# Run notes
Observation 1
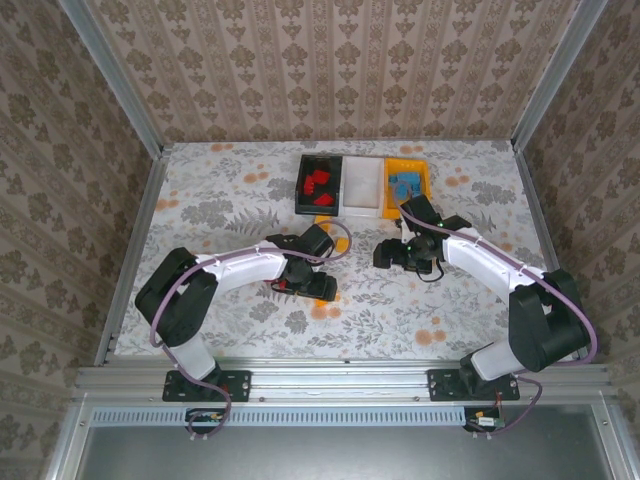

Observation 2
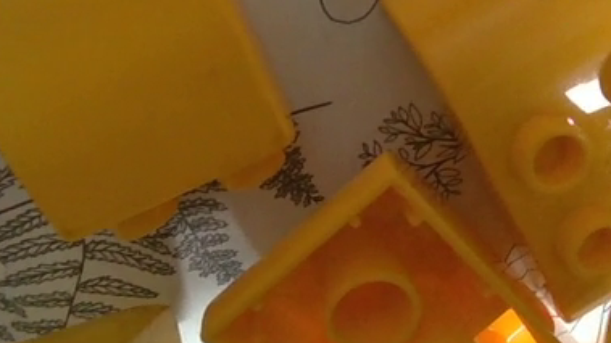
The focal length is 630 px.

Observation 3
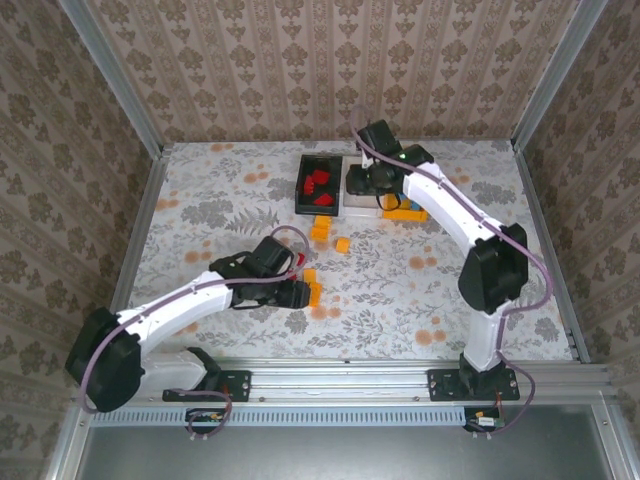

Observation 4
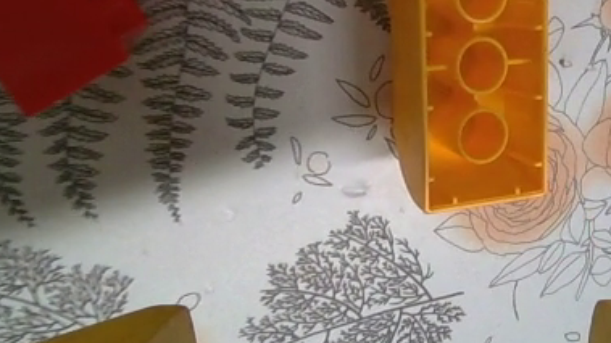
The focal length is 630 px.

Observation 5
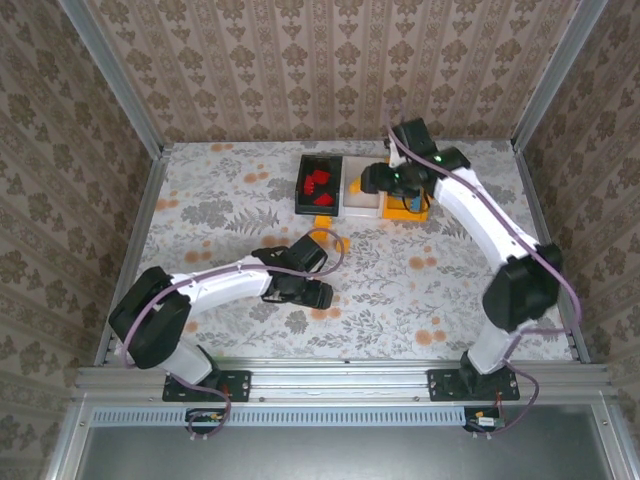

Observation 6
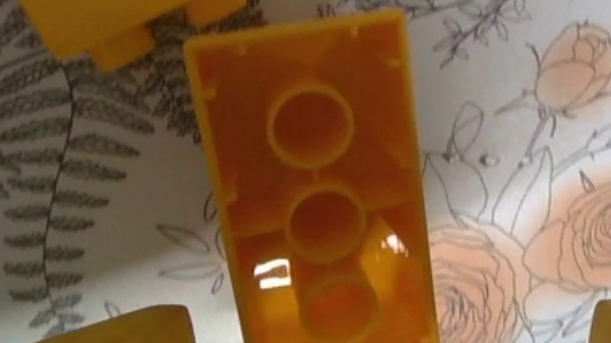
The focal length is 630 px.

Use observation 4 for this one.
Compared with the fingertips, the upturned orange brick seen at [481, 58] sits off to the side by 0.8in to the right.
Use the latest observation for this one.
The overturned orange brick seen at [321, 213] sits 0.8in from the gripper's fingertips.
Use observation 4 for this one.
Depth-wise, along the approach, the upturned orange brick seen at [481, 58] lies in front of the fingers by 2.6in.
